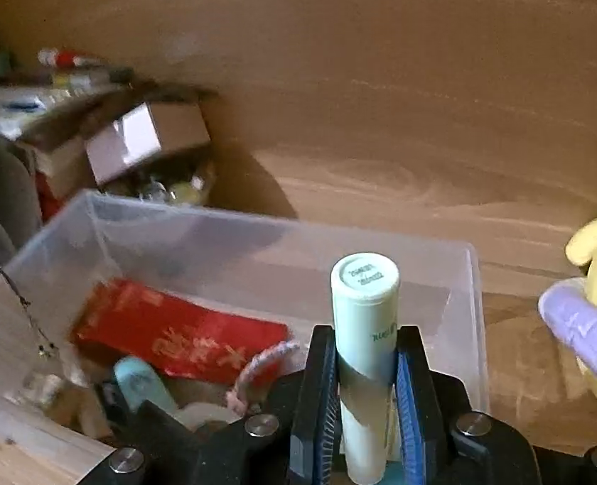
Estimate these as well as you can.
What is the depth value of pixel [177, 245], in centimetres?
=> 28.4 cm
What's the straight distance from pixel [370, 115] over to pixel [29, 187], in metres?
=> 0.271 m
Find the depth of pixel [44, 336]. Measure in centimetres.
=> 24.6 cm
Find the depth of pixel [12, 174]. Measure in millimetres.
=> 284 mm
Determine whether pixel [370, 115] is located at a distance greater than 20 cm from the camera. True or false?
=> True
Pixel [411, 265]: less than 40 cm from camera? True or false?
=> True
